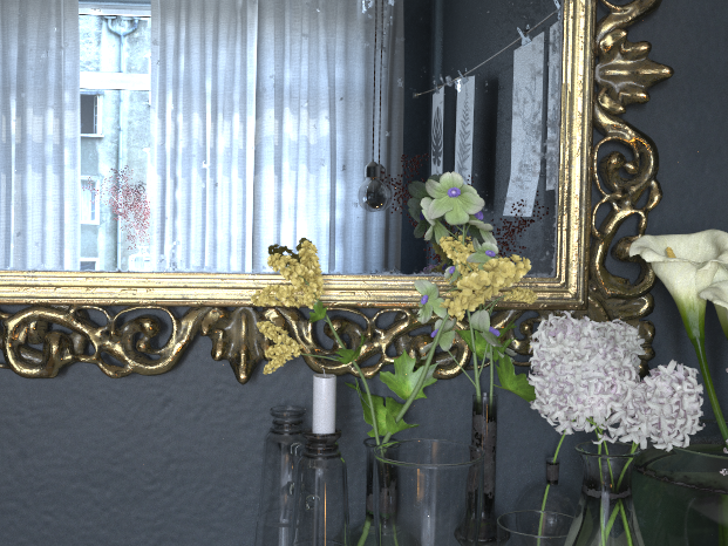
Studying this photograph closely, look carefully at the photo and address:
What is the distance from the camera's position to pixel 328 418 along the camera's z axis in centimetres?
114

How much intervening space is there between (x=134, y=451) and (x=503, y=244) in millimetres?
531

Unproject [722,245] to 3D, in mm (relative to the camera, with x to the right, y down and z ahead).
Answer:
(410, -32, 1185)

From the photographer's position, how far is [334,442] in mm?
1149

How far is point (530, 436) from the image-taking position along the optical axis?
1.35m

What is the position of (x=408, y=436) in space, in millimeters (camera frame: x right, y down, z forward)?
(57, 210, 1336)

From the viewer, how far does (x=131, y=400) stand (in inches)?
51.2

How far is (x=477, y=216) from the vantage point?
1.27 metres

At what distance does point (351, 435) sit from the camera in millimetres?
1330

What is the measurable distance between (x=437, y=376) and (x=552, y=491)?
0.65 feet

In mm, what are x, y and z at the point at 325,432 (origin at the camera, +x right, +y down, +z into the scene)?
(-42, 175, 1143)

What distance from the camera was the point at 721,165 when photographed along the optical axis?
4.43 ft

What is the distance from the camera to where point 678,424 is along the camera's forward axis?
95 cm

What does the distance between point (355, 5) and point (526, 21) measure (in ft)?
0.71

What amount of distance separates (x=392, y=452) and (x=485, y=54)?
1.65 feet

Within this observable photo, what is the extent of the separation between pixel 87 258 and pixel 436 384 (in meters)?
0.46

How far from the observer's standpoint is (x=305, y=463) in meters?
1.14

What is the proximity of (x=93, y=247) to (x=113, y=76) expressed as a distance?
0.68 feet
